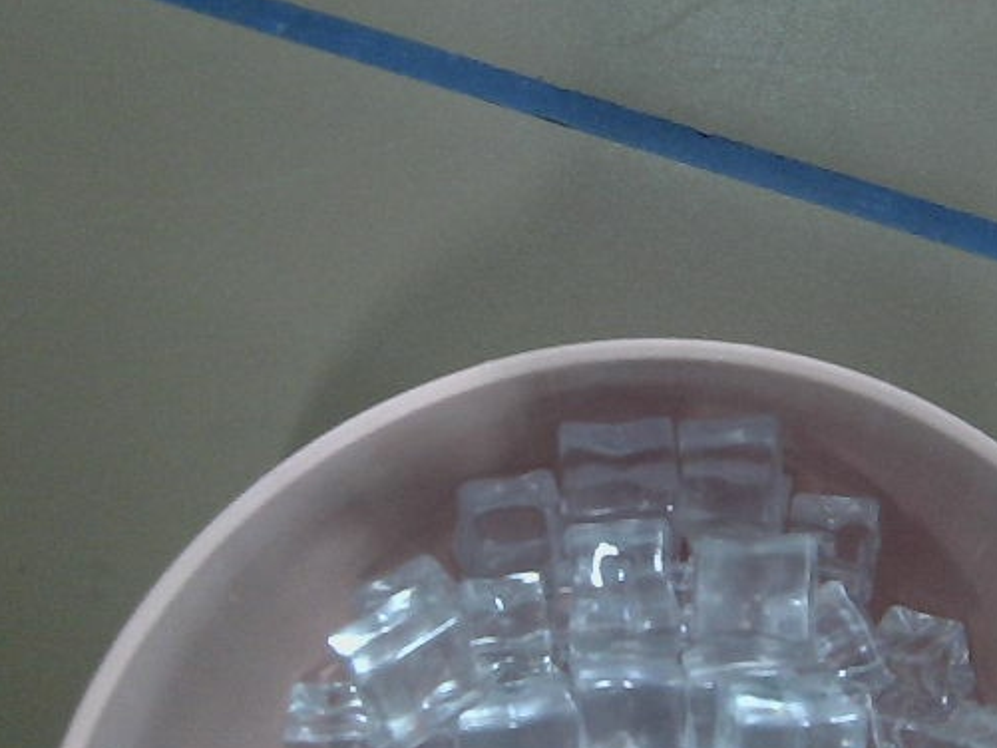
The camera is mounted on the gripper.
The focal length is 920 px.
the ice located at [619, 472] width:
2.5 cm
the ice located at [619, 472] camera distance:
19.3 cm
